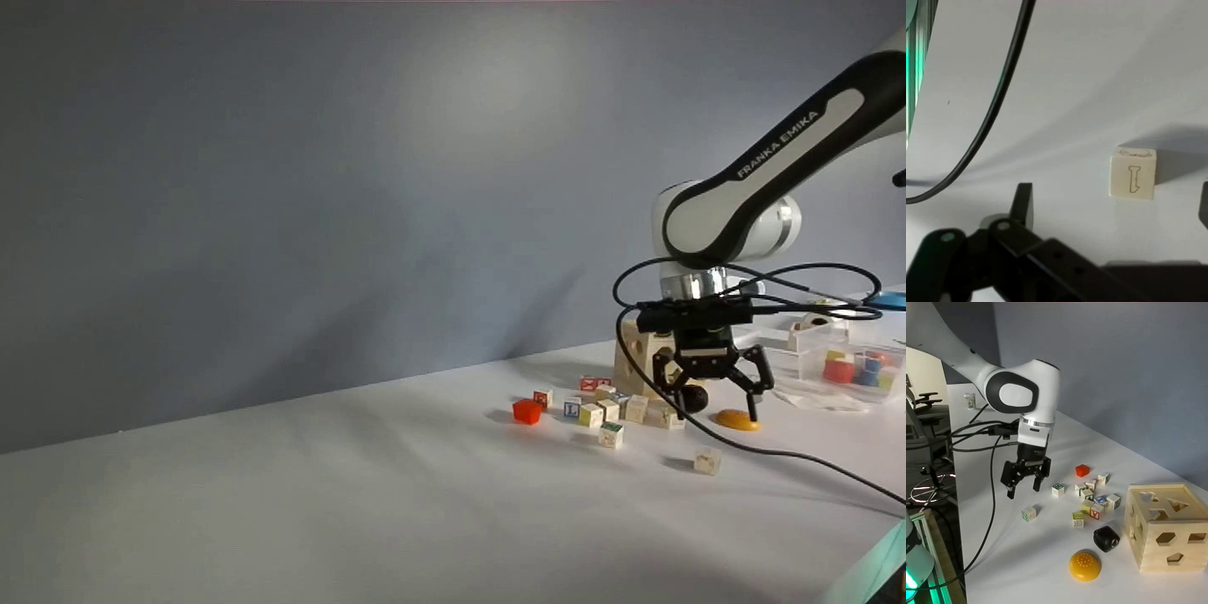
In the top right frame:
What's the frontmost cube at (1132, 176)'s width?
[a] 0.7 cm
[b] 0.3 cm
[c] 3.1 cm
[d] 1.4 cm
c
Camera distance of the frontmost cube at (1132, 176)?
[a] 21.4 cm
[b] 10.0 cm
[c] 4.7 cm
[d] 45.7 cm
a
